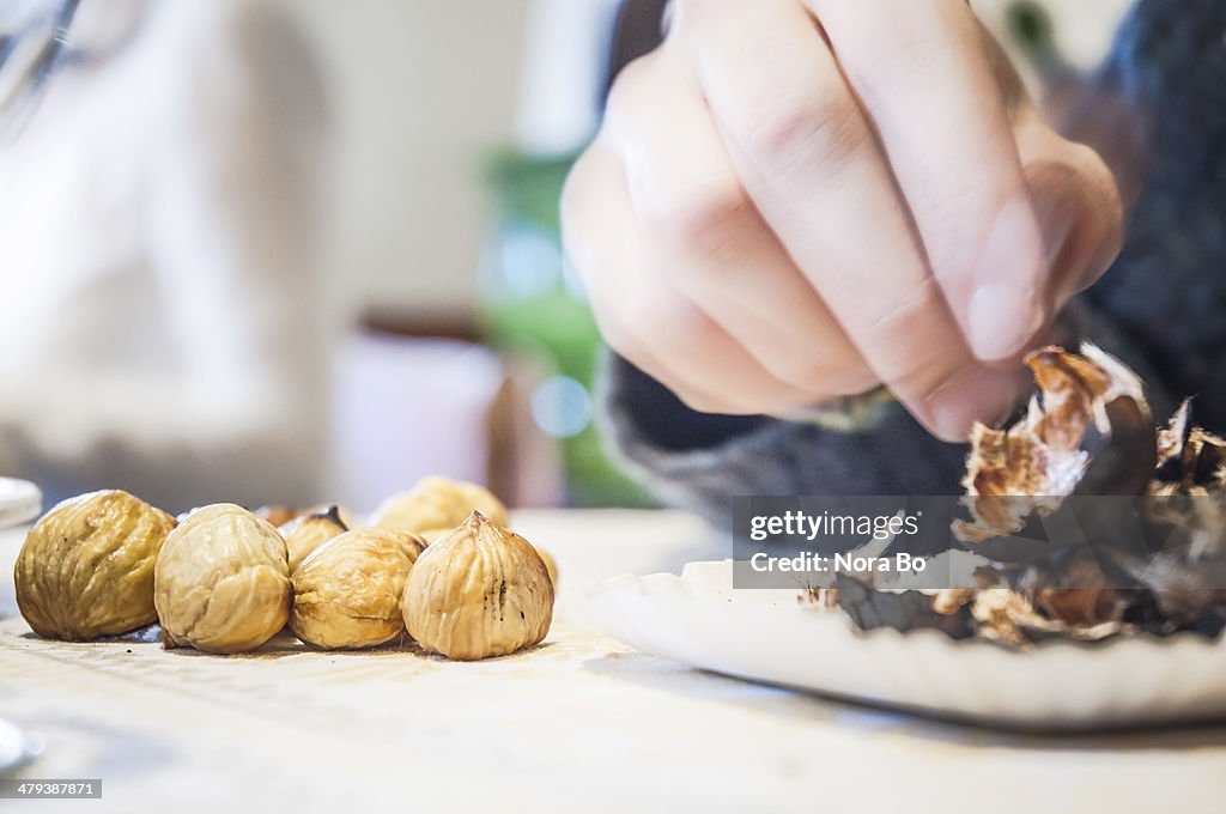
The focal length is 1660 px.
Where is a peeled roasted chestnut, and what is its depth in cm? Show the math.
Location: (91, 566)
Opposite edges: (32, 626), (150, 505)
Apparent span = sqrt((150 - 32)**2 + (626 - 505)**2) = 169 px
Actual span ~ 3.0 cm
Distance = focal length * actual span / apparent span = 1660 * 3.0 / 169 = 29.5 cm
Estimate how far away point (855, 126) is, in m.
0.321
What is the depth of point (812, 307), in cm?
33.8
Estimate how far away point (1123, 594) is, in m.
0.241
